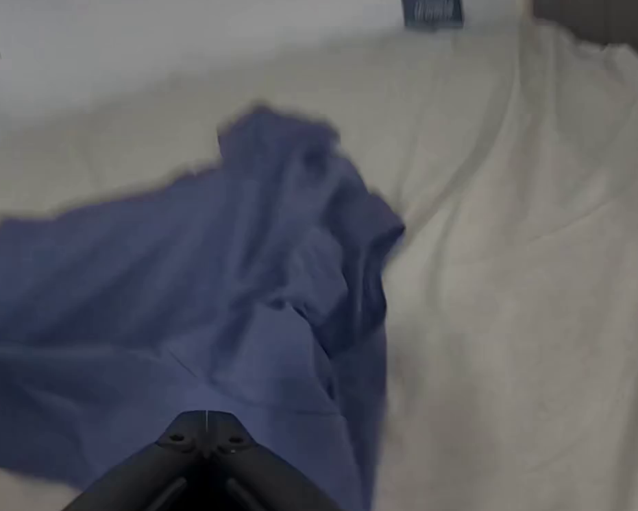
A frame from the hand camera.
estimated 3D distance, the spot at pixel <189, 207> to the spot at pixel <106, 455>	27.8 cm
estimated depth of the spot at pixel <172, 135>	58.6 cm
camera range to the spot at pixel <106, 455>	22.6 cm
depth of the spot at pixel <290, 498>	6.7 cm
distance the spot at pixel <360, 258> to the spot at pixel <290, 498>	27.8 cm
